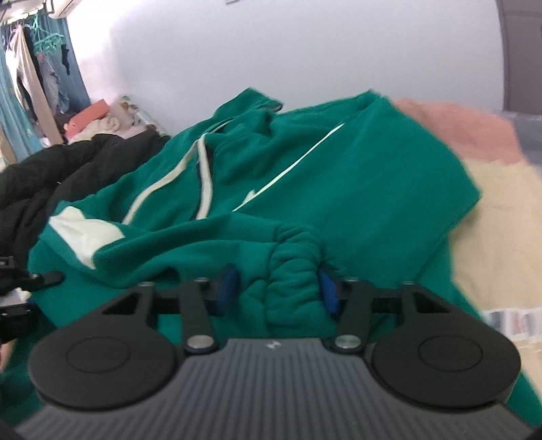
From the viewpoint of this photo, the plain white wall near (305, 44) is 116.4 centimeters away.
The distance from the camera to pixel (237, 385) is 4.4 centimeters.
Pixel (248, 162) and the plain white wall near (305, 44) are 122.6 centimeters apart.
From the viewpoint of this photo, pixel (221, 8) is 107.4 centimeters away.
